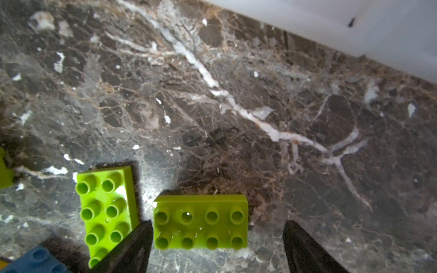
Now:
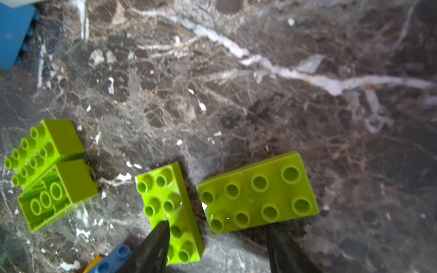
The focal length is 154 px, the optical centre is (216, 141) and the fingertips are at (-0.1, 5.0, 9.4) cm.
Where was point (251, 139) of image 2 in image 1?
[206, 159]
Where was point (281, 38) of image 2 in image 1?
[246, 84]
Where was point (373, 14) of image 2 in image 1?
[306, 92]
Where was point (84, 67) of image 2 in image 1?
[20, 25]
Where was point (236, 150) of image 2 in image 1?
[191, 166]
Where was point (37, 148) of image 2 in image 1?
out of view
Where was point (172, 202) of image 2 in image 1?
[117, 208]
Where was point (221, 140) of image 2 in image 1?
[179, 155]
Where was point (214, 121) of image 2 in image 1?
[176, 136]
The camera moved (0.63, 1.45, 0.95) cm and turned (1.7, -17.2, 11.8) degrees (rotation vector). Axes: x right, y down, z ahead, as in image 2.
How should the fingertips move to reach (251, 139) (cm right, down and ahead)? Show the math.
Match in image 1: (206, 159)
Lens distortion: small
With the camera's turn undone = (206, 159) rotated by (-1.7, 17.2, -11.8) degrees = (257, 161)
Shift in y = 161 - 139 = 22 px
Pixels from centre = 161 - 141 = 20 px
Depth = (focal length * move down - pixels from centre * move ahead) / shift = (154 * 1.45 - 20 * 0.95) / 22 = (223.3 - 19) / 22 = 204.3 / 22 = 9.3 cm
Right of the camera = (x - centre x) * depth / focal length = (251 - 216) * 9.3 / 154 = 2.1 cm
Down from the camera = (y - centre y) * depth / focal length = (139 - 141) * 9.3 / 154 = -0.1 cm
Offset = (right, down, depth) - fingertips = (2.1, -0.1, 9.3) - (-0.1, 5.0, 9.4) = (2.2, -5.1, -0.1) cm
Between the fingers? no
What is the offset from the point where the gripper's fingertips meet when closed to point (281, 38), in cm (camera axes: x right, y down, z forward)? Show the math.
Match in image 1: (246, 84)
Lens distortion: small
With the camera's turn undone = (246, 84) rotated by (-1.7, 17.2, -11.8) degrees = (284, 73)
Shift in y = 73 - 38 = 35 px
Pixels from centre = 73 - 141 = -68 px
Depth = (focal length * move down - pixels from centre * move ahead) / shift = (154 * 1.45 - (-68) * 0.95) / 35 = (223.3 - (-64.6)) / 35 = 287.9 / 35 = 8.2 cm
Right of the camera ≈ 3.5 cm
Down from the camera ≈ -5.2 cm
Offset = (right, down, depth) - fingertips = (3.5, -5.2, 8.2) - (-0.1, 5.0, 9.4) = (3.6, -10.2, -1.2) cm
Between the fingers? no
